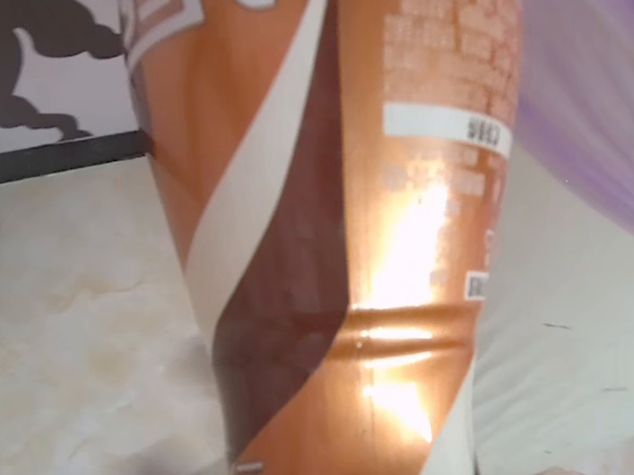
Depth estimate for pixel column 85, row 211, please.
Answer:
43.3 cm
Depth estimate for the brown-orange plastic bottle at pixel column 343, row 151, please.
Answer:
6.8 cm
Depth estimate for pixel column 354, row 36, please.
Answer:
6.9 cm
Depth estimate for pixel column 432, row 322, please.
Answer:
7.0 cm
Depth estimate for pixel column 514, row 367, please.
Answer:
26.6 cm
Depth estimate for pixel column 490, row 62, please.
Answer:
7.5 cm
